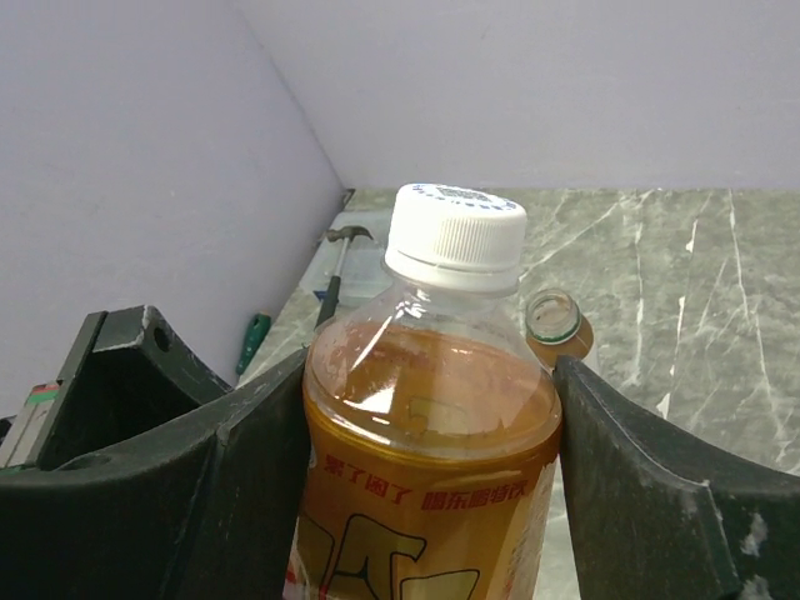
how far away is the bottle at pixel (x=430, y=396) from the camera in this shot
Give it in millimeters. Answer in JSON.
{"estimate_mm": 112}
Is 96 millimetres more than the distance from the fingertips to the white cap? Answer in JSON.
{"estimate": true}
